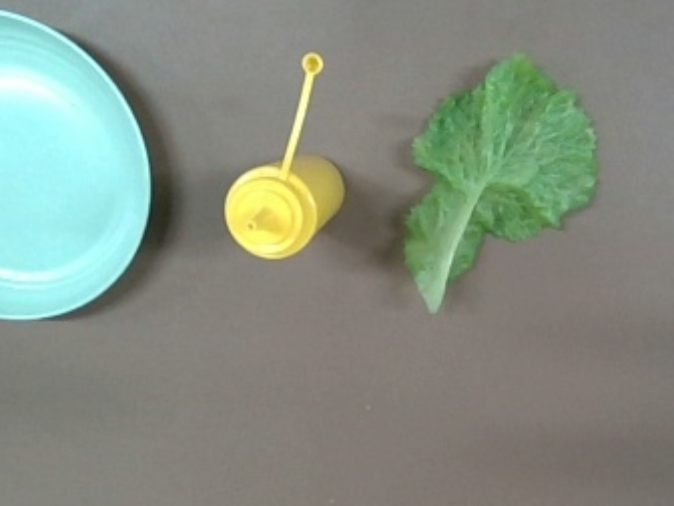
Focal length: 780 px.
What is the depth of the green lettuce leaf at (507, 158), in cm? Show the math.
True size ~ 14.2 cm
Edges: (406, 228), (581, 108)
Apparent size = sqrt((581 - 406)**2 + (228 - 108)**2) = 212 px
Distance = focal length * true size / apparent size = 780 * 14.2 / 212 = 52.2 cm
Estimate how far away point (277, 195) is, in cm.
39.0
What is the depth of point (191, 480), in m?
0.60
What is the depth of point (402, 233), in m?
0.55
